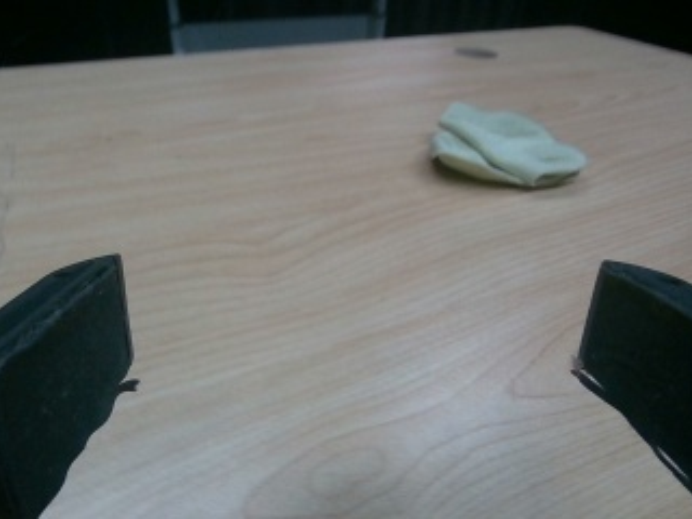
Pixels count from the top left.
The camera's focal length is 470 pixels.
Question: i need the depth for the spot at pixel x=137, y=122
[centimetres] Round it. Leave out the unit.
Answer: 34

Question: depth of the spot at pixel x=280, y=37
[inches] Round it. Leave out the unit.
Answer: 62

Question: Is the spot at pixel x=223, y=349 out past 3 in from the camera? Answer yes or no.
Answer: yes

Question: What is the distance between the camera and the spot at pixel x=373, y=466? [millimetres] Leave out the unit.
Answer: 143

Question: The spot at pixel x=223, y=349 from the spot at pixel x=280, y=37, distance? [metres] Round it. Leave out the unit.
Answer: 1.61

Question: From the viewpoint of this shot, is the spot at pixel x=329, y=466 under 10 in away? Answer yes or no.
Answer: yes

